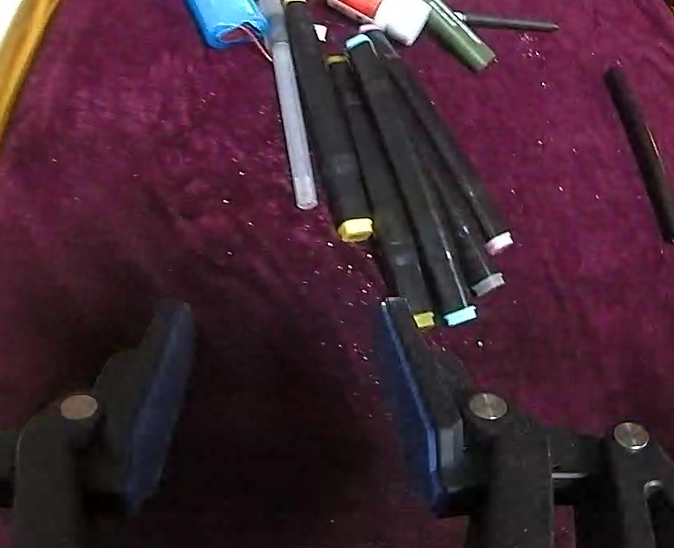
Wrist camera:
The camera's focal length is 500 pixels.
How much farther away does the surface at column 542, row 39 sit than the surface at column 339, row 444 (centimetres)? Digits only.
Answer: 14.5
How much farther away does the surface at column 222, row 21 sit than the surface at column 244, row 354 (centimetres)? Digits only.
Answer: 4.4
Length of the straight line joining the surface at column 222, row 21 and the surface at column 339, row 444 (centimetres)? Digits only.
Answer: 20.9
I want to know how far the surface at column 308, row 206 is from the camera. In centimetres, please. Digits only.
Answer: 21.5
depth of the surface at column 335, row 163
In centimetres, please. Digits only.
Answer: 21.5
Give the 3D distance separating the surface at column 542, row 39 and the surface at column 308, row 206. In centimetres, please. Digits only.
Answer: 25.0
